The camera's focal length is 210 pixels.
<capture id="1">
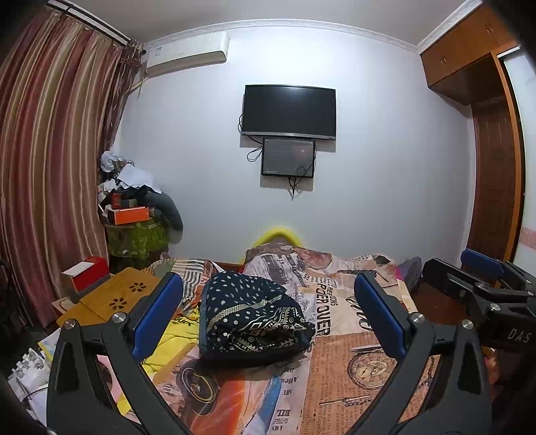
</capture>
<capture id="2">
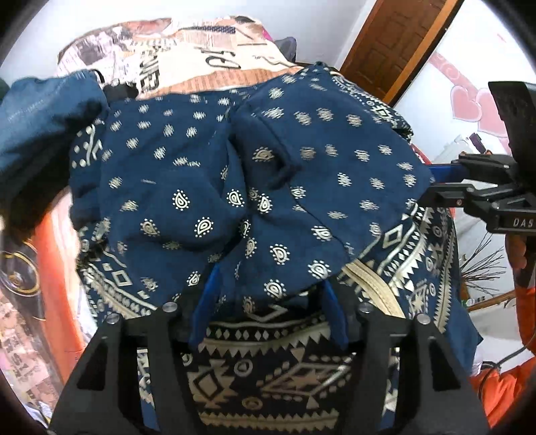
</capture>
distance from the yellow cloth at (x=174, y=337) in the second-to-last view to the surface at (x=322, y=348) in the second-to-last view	0.3 m
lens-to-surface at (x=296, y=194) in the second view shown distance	0.1 m
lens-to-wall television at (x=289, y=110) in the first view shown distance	1.4 m
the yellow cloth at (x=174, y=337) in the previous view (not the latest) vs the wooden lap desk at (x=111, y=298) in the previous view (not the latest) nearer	the yellow cloth
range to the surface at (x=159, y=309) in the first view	0.1 m
